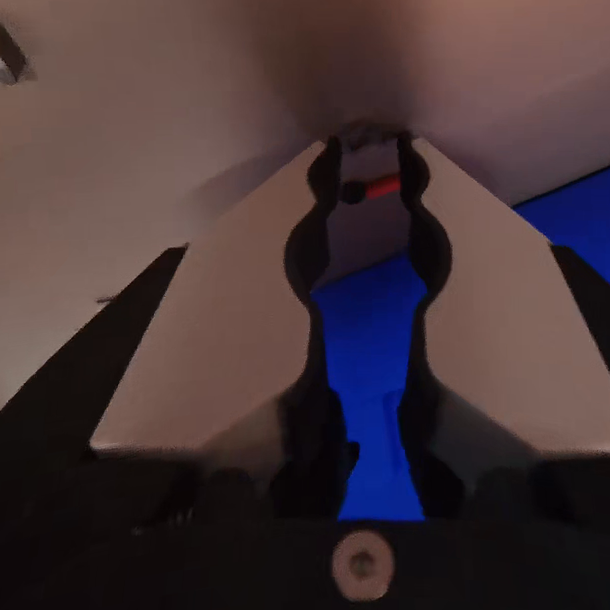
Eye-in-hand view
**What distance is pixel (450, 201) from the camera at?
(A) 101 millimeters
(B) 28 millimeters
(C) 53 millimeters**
A

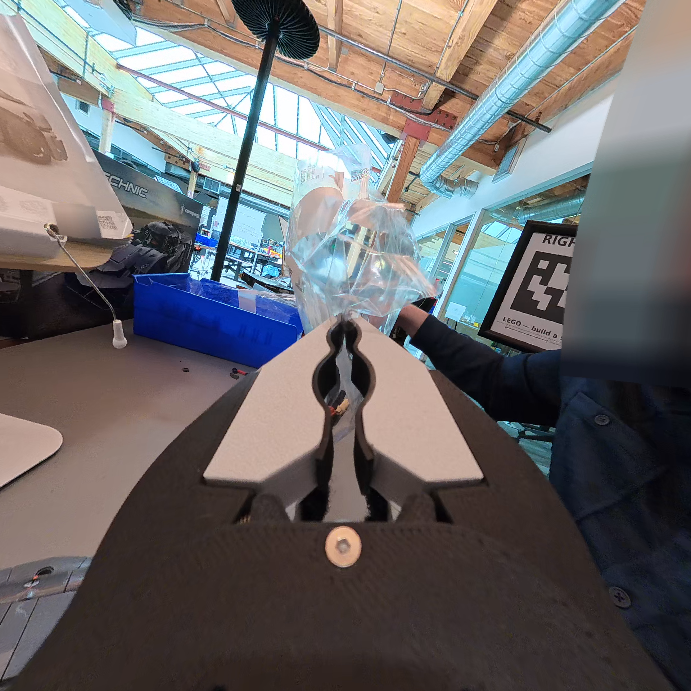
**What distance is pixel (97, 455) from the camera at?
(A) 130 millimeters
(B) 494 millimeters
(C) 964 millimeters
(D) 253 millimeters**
D

